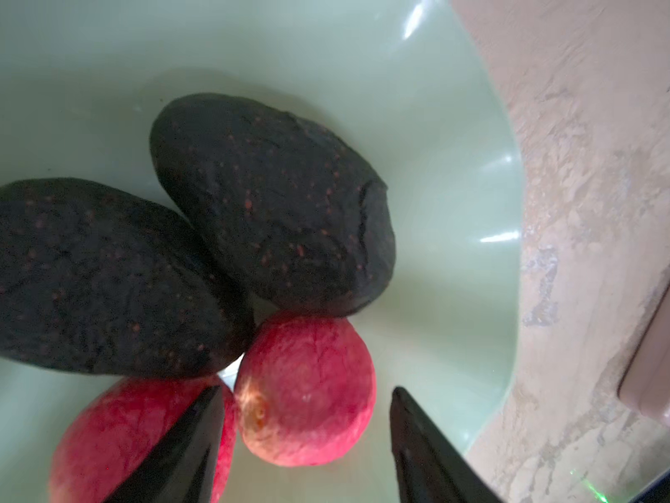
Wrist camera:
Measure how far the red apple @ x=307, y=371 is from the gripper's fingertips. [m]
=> 0.011 m
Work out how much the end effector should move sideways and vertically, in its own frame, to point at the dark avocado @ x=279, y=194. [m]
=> left 0.006 m, up 0.063 m
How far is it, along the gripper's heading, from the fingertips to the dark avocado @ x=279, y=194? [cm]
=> 1.7 cm
